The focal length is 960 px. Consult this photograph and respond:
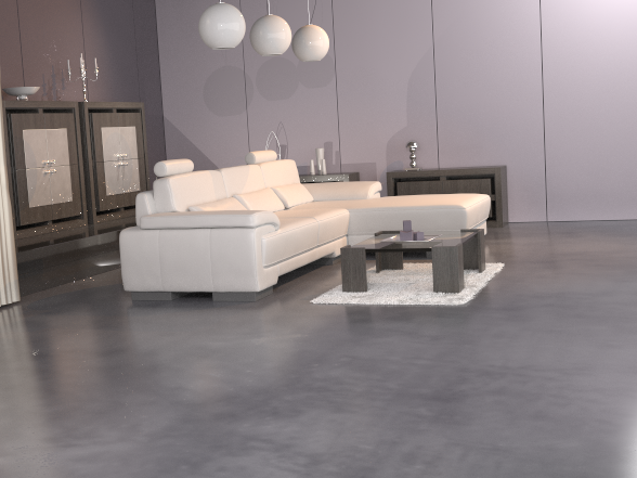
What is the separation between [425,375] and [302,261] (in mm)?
2645

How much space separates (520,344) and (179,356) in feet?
5.01

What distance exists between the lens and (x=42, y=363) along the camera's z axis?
14.3 ft

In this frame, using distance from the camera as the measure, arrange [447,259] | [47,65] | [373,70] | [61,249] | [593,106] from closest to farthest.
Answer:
[447,259]
[61,249]
[47,65]
[593,106]
[373,70]

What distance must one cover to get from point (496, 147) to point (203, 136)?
311cm

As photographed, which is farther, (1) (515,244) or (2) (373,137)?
(2) (373,137)

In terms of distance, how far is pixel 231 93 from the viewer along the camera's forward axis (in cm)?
1012

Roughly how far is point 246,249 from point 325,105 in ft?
14.5

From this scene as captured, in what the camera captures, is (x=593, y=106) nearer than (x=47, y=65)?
No

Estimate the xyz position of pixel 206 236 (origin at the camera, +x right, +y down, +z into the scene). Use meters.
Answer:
(-0.67, -0.01, 5.74)

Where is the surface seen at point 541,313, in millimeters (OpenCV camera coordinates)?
(1117, 376, 4943)

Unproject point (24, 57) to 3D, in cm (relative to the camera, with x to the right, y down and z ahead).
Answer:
(-252, -156, 807)

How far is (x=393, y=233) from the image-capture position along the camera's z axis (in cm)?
650

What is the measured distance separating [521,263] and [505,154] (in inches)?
111

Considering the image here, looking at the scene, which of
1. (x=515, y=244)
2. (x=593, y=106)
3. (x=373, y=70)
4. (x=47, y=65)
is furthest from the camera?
(x=373, y=70)

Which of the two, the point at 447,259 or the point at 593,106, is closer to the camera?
the point at 447,259

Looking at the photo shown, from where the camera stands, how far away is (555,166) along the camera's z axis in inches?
361

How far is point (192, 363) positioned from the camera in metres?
4.22

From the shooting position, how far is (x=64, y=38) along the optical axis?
28.4ft

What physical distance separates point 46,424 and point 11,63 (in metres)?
5.24

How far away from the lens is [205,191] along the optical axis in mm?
6493

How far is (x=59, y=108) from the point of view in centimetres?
791

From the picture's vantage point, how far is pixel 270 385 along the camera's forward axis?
379 cm
